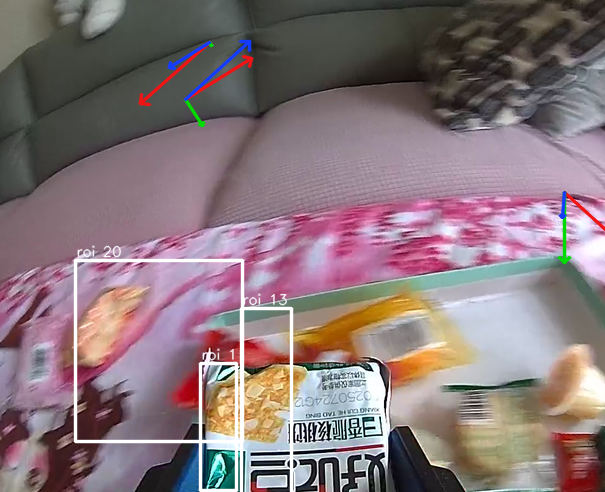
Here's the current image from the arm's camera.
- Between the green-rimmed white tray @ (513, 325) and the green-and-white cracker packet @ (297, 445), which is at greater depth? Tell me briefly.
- Probably the green-rimmed white tray.
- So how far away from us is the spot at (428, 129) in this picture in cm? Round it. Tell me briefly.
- Its depth is about 52 cm.
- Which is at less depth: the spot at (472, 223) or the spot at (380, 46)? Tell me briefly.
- the spot at (472, 223)
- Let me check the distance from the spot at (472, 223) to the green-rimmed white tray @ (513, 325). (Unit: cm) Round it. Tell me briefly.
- Approximately 13 cm.
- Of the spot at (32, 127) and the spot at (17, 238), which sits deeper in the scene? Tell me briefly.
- The spot at (32, 127) is deeper.
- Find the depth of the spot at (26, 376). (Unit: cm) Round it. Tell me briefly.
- I'd estimate 26 cm.
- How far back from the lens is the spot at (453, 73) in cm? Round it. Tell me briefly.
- Estimated at 51 cm.
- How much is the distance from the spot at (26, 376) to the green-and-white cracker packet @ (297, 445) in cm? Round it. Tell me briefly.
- Close to 30 cm.
